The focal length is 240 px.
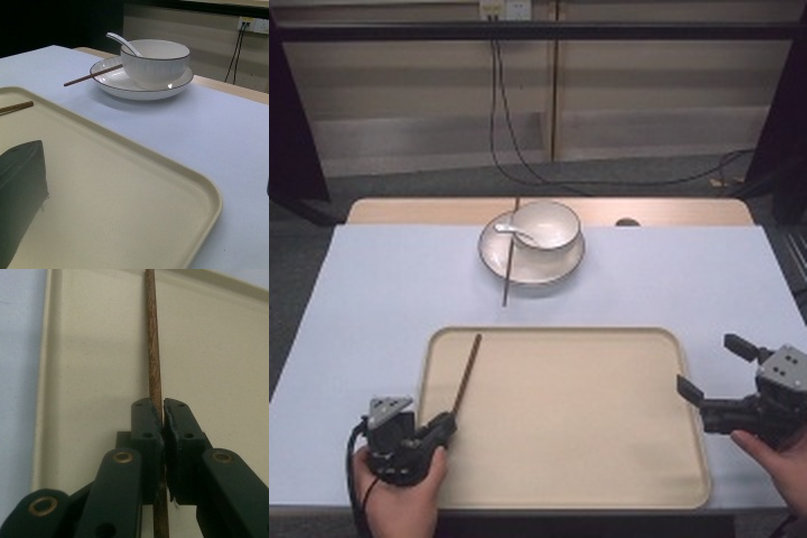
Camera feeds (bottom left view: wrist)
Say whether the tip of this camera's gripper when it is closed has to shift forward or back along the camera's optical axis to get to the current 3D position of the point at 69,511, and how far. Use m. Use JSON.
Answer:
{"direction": "back", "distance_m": 0.056}

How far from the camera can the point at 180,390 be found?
143 mm

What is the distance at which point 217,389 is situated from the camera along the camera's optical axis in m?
0.157

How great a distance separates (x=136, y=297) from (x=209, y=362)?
2.68 inches

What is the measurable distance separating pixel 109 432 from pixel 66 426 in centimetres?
1.9

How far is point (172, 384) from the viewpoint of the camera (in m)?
0.143

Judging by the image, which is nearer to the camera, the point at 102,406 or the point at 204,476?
the point at 204,476

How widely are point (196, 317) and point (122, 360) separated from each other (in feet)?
0.285

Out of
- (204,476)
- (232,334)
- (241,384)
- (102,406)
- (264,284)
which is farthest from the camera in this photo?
(264,284)

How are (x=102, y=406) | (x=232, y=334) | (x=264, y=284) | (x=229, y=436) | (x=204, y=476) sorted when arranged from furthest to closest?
1. (x=264, y=284)
2. (x=232, y=334)
3. (x=229, y=436)
4. (x=102, y=406)
5. (x=204, y=476)

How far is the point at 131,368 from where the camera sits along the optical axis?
0.447 feet

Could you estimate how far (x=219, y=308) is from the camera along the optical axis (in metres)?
0.209

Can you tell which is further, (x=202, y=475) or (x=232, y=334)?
(x=232, y=334)

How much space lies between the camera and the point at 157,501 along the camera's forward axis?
0.086 metres

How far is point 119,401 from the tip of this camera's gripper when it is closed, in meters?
0.021

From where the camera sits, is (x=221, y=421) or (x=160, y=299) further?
(x=160, y=299)

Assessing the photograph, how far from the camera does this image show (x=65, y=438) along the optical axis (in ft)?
0.336

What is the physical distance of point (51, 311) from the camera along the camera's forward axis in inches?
5.10

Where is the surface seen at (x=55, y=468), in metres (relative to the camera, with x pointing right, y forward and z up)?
(-0.031, 0.096, -0.026)

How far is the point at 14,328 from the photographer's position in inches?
4.88

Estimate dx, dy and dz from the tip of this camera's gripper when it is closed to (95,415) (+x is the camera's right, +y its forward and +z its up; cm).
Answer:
(-2.8, 0.1, 0.1)

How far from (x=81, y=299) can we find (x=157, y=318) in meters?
0.053

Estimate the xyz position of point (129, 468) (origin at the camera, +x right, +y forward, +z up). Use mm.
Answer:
(-1, 66, -17)

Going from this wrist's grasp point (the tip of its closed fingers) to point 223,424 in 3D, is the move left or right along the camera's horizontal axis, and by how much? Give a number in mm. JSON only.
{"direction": "right", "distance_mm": 43}

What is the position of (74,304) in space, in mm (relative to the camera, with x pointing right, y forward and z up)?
(-35, 142, 58)

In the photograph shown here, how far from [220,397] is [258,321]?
0.395 feet

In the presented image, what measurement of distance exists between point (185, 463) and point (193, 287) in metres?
0.183
